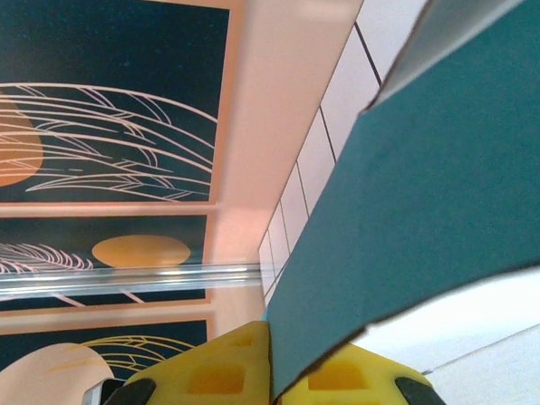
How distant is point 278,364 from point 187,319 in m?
0.726

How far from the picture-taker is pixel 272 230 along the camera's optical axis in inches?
24.57

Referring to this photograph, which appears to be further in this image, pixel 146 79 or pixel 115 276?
pixel 115 276

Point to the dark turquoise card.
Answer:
[429,197]

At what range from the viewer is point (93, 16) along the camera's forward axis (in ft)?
0.942

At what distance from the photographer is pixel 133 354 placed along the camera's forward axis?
2.245 ft

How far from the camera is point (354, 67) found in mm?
323

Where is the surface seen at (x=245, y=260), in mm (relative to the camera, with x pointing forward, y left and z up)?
(781, 53, -127)

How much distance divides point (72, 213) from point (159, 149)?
0.204 m

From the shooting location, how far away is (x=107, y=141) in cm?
41.2

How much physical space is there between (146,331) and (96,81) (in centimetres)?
53.3

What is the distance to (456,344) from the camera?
8.04 inches

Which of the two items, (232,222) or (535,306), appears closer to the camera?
(535,306)

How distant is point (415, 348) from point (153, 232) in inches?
19.11

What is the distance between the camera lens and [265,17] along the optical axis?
0.308 meters

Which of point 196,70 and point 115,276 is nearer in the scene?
point 196,70

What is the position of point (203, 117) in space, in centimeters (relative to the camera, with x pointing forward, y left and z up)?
(40.0, 7.4, 9.5)

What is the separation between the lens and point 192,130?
0.416 meters
